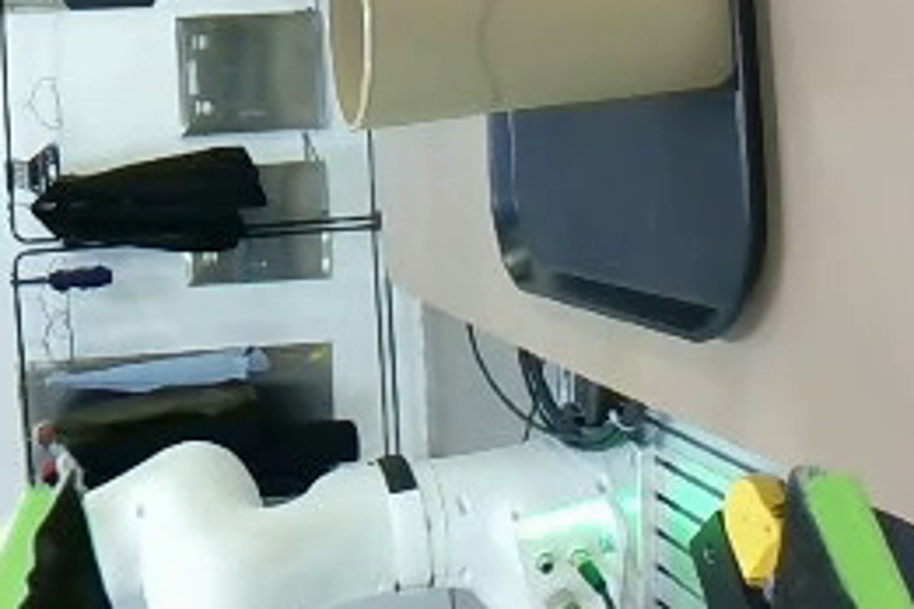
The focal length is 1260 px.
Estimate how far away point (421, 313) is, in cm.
442.2
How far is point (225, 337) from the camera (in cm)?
424.1
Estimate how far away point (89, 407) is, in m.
4.025
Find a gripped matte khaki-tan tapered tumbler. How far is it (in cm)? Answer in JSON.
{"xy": [464, 15], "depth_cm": 45.7}
